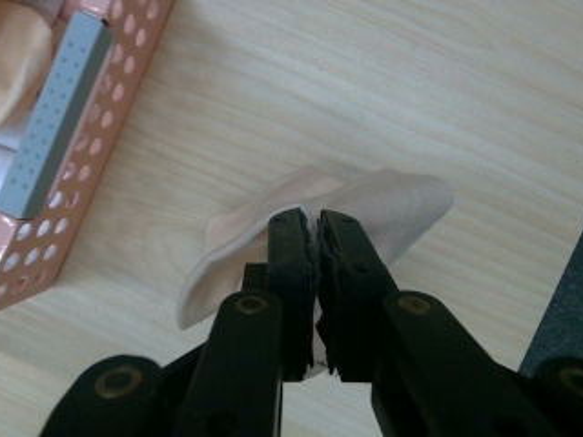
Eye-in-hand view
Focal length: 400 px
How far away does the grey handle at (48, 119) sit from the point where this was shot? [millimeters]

139

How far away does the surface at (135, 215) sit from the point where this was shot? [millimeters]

224

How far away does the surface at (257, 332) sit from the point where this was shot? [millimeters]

65

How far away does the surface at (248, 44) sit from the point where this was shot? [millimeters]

222

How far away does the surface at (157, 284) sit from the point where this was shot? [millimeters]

225

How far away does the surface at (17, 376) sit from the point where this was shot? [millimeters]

226

